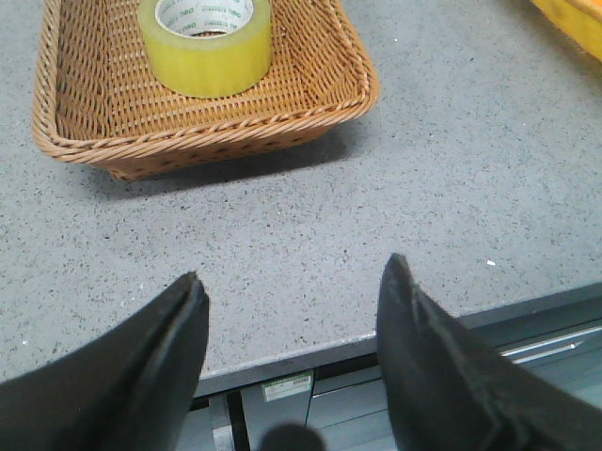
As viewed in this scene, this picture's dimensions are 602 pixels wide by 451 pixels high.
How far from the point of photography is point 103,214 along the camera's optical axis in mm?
349

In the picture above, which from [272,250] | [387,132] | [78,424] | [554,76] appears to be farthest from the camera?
[554,76]

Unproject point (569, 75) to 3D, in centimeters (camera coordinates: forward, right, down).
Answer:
(44.8, 25.8, -12.4)

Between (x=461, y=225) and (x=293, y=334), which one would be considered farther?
(x=461, y=225)

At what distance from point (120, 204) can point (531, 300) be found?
12.03 inches

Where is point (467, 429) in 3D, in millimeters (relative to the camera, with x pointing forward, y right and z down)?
(74, 26, 36)

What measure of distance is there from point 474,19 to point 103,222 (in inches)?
16.69

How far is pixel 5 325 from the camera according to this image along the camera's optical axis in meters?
0.299

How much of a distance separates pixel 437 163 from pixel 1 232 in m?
0.339

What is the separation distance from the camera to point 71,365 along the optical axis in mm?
73

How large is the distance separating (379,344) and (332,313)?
19.5cm

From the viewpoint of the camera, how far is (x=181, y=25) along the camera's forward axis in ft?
1.401

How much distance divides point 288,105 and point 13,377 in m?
0.277

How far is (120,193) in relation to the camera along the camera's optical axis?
360mm

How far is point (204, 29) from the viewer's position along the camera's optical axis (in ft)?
1.456

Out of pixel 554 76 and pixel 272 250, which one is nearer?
pixel 272 250

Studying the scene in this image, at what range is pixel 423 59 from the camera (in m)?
0.461

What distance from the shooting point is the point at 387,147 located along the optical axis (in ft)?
1.291

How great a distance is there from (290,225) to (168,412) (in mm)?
259

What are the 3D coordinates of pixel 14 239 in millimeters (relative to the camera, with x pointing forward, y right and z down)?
(335, -207, 25)

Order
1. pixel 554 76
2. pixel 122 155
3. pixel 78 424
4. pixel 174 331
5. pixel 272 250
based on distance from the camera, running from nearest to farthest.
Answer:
1. pixel 78 424
2. pixel 174 331
3. pixel 122 155
4. pixel 272 250
5. pixel 554 76

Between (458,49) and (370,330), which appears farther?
(458,49)

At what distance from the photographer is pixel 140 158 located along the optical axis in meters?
0.306
